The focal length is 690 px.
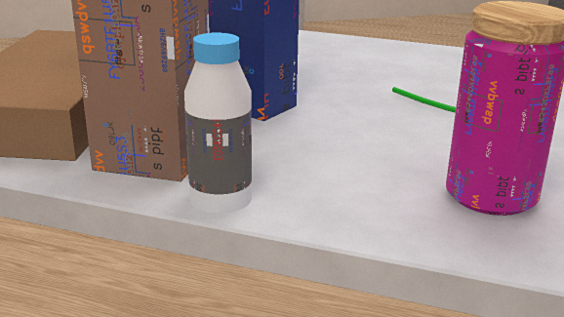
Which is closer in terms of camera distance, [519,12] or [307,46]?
[519,12]

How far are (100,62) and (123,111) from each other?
39mm

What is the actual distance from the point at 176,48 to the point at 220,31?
15.8cm

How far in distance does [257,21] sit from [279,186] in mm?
167

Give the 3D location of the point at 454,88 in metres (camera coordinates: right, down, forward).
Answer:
(0.186, -0.076, 0.746)

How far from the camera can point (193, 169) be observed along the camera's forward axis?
1.585 feet

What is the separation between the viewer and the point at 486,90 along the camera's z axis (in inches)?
17.95

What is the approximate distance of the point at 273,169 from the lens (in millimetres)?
556

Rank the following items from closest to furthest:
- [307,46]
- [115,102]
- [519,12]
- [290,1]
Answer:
[519,12] < [115,102] < [290,1] < [307,46]

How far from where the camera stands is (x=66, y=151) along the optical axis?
1.839 feet

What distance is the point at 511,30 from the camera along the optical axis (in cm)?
43.6

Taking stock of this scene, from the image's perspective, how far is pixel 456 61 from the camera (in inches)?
32.87

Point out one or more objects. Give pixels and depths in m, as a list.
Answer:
- bottle (219,126): 0.461 m
- box (13,103): 0.554 m
- jar (507,105): 0.452 m

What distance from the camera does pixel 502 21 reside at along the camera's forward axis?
0.438 m

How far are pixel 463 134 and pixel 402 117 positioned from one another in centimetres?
18.4

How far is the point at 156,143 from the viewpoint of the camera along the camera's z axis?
52.4 cm

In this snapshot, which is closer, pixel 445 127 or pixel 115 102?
pixel 115 102

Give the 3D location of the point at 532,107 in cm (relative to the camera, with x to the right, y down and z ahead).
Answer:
(16.4, -3.3, 45.1)
